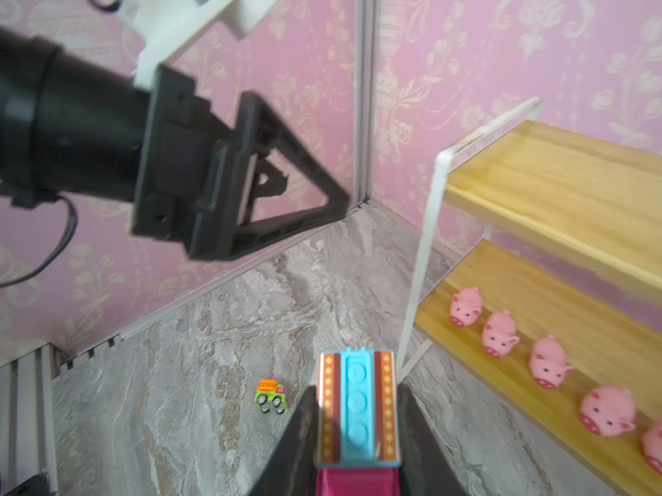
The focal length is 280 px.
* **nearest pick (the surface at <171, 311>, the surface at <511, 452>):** the surface at <511, 452>
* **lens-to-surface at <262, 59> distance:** 504 millimetres
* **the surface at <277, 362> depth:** 479 millimetres
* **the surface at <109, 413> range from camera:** 440 millimetres
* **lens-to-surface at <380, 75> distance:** 625 millimetres
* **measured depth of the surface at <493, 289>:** 357 millimetres
